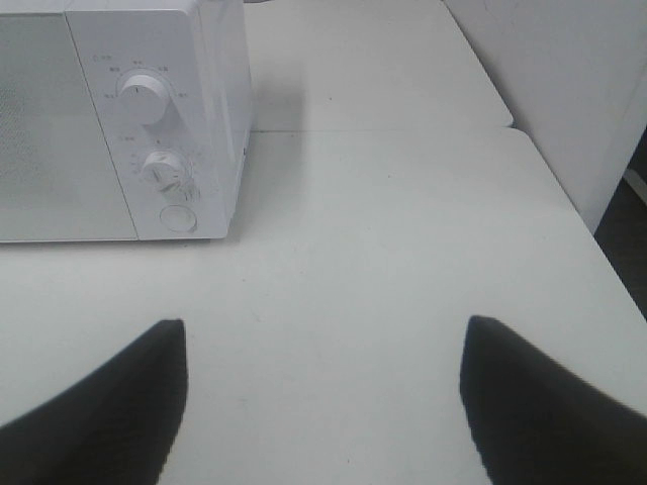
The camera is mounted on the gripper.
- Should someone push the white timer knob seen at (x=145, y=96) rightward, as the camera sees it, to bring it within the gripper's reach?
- yes
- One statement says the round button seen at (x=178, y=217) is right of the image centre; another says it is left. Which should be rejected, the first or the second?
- the first
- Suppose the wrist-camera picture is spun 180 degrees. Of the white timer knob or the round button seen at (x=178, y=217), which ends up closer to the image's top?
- the round button
